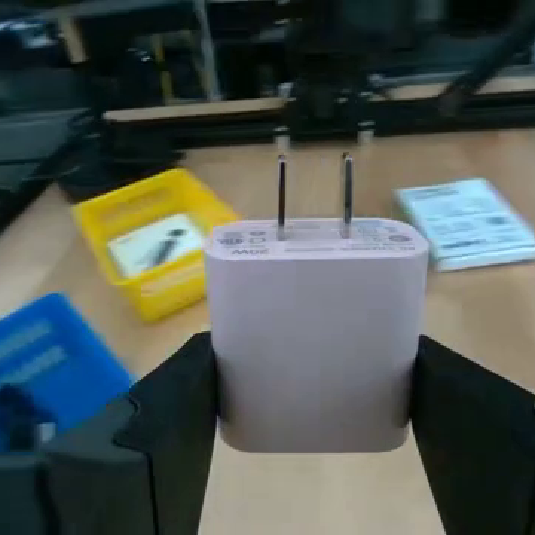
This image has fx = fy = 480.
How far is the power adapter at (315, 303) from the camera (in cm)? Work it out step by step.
Real span ≈ 3.9 cm
Endpoints: (208, 303), (422, 303)
Span in the image = 422 - 208 = 214 px
Depth = focal length · real span / span in the image = 480 · 3.9 / 214 = 8.7 cm
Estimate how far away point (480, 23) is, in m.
0.289
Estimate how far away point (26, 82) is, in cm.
368.7
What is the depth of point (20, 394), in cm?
33.0
